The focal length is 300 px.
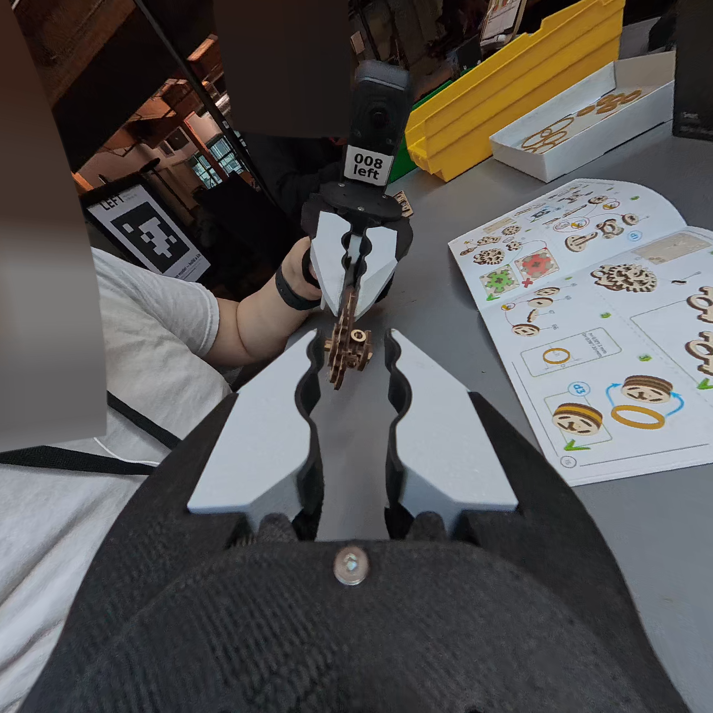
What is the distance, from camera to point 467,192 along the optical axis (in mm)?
446

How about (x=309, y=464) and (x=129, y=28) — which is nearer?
(x=309, y=464)

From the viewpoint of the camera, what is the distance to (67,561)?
0.199 m

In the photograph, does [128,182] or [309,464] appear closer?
[309,464]

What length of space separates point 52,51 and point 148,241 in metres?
5.184

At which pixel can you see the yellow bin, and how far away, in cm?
[501, 96], 44.4 cm

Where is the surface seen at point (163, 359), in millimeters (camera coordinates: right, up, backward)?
(-214, -3, -333)

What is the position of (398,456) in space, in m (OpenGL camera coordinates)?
(0.010, -0.025, -0.073)

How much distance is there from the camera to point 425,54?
4685mm

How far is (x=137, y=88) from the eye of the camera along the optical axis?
385.5 centimetres

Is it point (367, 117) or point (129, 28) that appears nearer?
point (367, 117)

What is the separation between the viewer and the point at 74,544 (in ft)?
0.672

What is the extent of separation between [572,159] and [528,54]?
0.735 ft

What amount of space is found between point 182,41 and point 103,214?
16.979 feet

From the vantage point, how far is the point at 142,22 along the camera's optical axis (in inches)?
137.23

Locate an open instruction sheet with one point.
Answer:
(598, 328)

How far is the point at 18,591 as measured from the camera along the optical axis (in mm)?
182

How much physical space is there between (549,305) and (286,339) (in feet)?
1.085

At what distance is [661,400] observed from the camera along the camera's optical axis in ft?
0.478
